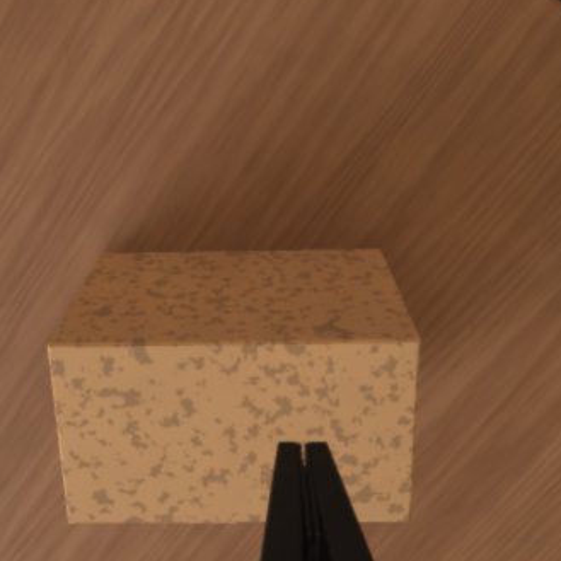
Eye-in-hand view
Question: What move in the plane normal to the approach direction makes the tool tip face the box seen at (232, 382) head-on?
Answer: 1.6 cm to the left / 0.1 cm up

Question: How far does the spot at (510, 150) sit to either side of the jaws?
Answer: 7.9 cm to the right

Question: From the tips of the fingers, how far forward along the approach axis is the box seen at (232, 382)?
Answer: 4.7 cm

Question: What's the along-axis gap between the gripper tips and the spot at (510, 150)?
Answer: 11.9 cm

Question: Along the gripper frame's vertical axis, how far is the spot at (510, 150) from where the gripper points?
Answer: 5.4 cm up

